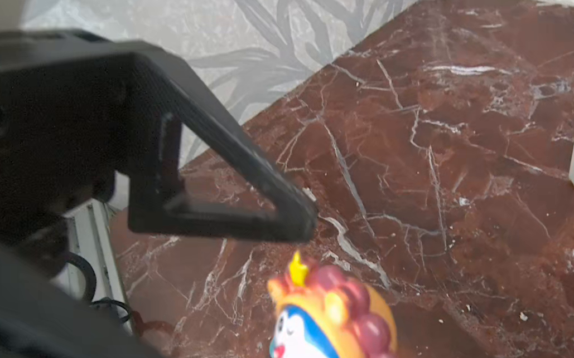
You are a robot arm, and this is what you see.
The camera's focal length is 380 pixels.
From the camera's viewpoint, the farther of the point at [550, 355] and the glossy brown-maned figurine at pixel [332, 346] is the point at [550, 355].
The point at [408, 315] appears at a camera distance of 316 millimetres.
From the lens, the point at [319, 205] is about 450 millimetres away.
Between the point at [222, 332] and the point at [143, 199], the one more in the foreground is the point at [143, 199].
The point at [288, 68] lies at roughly 710 millimetres from the camera.
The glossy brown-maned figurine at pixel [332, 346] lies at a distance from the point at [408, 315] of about 273 millimetres.
